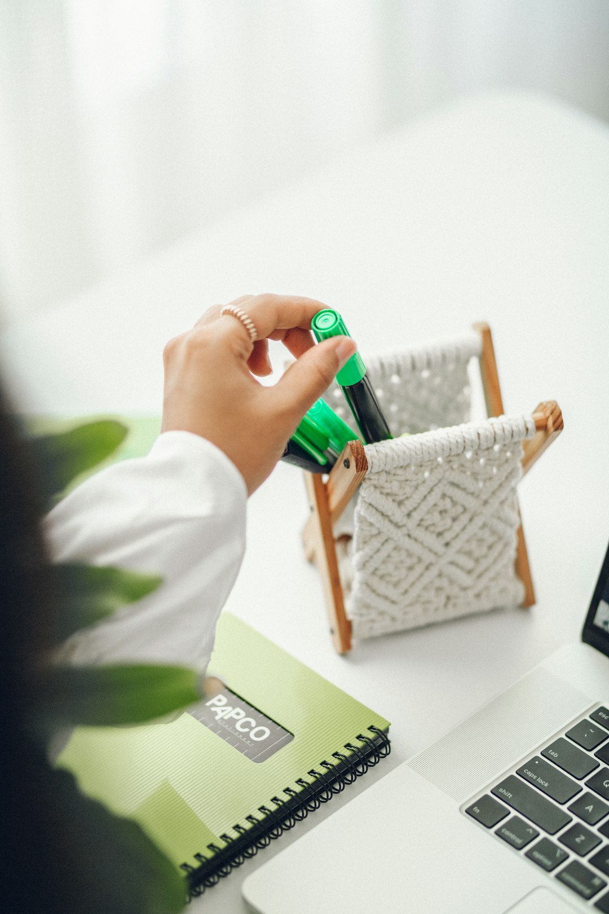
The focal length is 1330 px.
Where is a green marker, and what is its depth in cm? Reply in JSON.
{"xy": [353, 380], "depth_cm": 68.4}
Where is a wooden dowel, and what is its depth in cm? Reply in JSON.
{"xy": [327, 562], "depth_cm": 74.1}
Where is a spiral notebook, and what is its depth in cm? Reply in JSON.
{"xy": [231, 757], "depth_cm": 68.3}
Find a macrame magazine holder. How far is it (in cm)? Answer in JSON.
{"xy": [426, 499], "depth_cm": 70.4}
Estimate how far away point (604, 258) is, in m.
0.835
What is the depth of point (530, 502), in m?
0.824
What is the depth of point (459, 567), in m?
0.740
